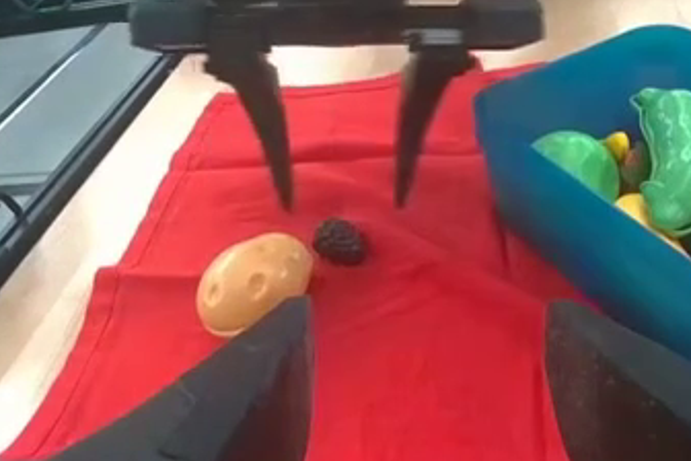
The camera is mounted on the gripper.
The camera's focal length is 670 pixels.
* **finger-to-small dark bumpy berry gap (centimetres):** 24.3
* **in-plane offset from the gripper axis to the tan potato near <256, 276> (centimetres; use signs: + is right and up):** (-6.7, -7.7)
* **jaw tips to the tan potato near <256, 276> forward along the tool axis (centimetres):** 19.1
